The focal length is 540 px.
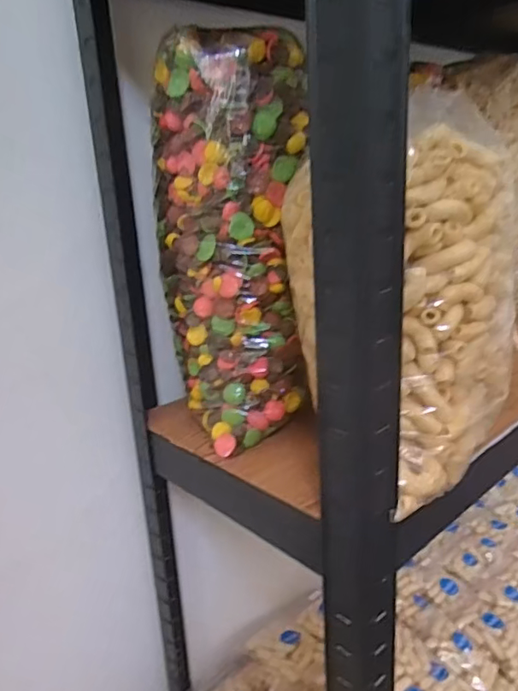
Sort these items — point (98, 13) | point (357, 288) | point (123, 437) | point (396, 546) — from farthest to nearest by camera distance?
1. point (123, 437)
2. point (98, 13)
3. point (396, 546)
4. point (357, 288)

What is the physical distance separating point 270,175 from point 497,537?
756 mm

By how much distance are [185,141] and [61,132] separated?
0.341 feet

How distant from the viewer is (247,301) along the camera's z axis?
1.563ft

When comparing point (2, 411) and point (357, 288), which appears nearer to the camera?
point (357, 288)

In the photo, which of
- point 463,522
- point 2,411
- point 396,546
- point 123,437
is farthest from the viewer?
point 463,522

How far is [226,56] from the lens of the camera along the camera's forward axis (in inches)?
16.36

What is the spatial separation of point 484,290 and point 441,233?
0.05m

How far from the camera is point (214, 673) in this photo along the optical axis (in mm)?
722

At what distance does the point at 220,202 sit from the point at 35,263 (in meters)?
0.17

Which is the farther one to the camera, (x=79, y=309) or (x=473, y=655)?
(x=473, y=655)

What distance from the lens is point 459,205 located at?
35.3 centimetres

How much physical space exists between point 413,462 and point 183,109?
0.33 meters

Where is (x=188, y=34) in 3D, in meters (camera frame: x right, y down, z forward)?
(-0.056, -0.245, 0.427)

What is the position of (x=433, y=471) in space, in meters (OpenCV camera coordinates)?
(0.122, 0.088, 0.377)

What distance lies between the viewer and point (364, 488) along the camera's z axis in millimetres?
354

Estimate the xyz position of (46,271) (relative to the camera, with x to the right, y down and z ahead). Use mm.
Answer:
(-192, -67, 490)

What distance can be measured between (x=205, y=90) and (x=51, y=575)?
503mm

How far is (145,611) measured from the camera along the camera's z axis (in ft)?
2.13

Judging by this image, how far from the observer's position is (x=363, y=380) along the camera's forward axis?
335mm

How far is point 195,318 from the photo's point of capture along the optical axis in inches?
19.37

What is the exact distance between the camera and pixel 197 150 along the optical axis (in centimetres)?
45.0

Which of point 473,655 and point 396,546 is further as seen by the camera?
point 473,655
